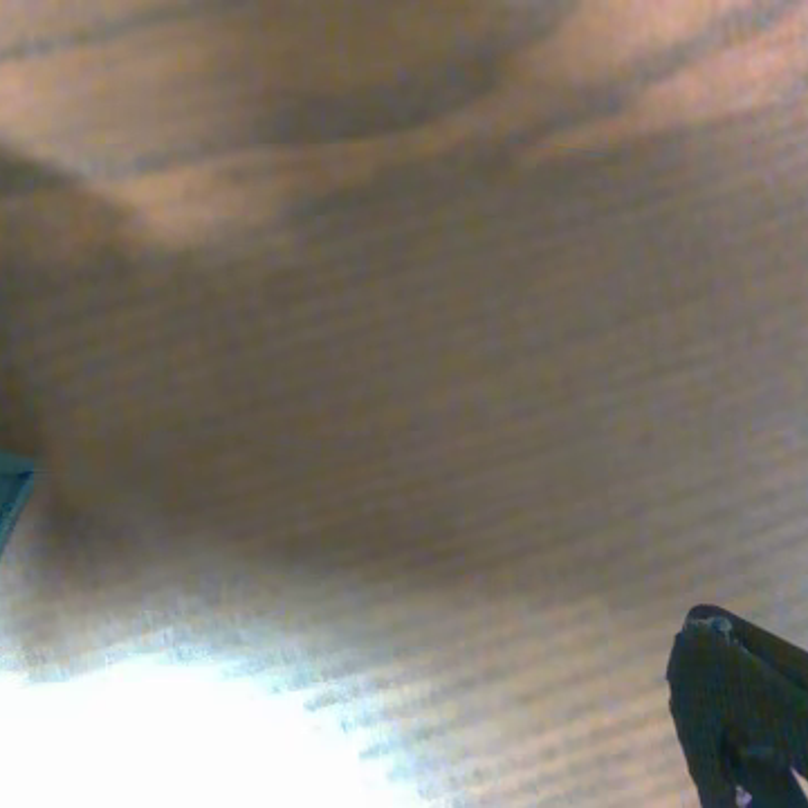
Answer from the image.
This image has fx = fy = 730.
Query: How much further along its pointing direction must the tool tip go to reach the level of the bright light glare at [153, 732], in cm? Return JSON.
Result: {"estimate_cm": 2.7}
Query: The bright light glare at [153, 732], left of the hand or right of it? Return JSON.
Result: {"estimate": "left"}
